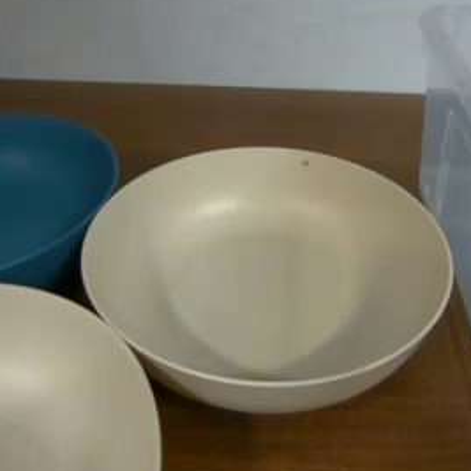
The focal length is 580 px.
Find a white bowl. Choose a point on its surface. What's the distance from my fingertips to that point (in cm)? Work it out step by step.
Where the fingertips would meet: at (248, 368), depth ≈ 9.5 cm
White bowl: at (265, 261), depth ≈ 37.1 cm
Ahead = object depth − fingertip depth = 37.1 − 9.5 = 27.6 cm
Right of the fingertips ≈ 0.8 cm
Down from the fingertips ≈ 2.9 cm
Straight-line distance = √(ahead² + right² + down²) = √(27.6² + 0.8² + 2.9²) = 27.8 cm
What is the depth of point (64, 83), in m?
0.635
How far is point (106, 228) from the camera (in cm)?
32.8
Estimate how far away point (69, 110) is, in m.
0.576
